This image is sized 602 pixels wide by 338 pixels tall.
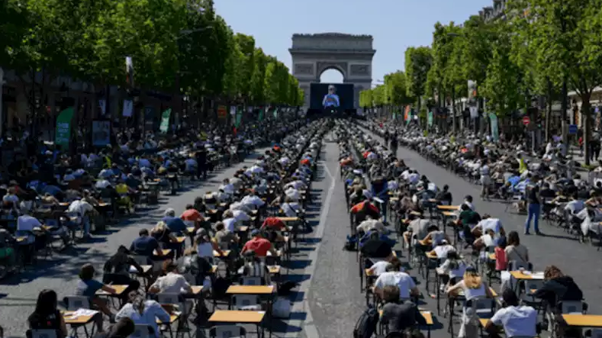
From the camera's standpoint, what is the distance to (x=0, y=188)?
1052 inches

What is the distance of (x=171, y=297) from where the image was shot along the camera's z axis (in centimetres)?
1303

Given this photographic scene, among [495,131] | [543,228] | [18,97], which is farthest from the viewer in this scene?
[18,97]

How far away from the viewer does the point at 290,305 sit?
14697 mm

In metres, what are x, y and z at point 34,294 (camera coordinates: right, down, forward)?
(-5.38, 2.54, 16.82)

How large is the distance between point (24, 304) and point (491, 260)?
970 centimetres

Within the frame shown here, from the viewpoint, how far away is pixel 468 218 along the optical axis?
21383mm

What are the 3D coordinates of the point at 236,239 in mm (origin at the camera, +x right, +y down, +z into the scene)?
(-1452, 1596, 18633)

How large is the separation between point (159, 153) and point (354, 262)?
90.9 feet

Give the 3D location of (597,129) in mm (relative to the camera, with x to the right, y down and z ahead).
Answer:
(26584, -3540, 71250)

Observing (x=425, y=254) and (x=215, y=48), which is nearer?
(x=425, y=254)

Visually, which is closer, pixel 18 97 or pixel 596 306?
pixel 596 306

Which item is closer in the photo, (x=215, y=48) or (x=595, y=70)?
(x=595, y=70)

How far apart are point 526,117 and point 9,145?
45561 mm

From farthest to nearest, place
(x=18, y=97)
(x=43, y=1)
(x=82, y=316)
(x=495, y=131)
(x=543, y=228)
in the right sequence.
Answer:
1. (x=18, y=97)
2. (x=495, y=131)
3. (x=43, y=1)
4. (x=543, y=228)
5. (x=82, y=316)

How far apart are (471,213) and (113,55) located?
33.3 m

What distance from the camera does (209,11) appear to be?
78.6 m

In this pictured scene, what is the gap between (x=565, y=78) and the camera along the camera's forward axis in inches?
1831

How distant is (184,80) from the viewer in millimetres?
77703

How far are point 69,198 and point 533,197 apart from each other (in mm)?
14392

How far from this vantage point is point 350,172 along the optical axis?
1346 inches

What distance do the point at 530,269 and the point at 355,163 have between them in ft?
97.6

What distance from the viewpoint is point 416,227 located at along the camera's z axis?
62.0 ft
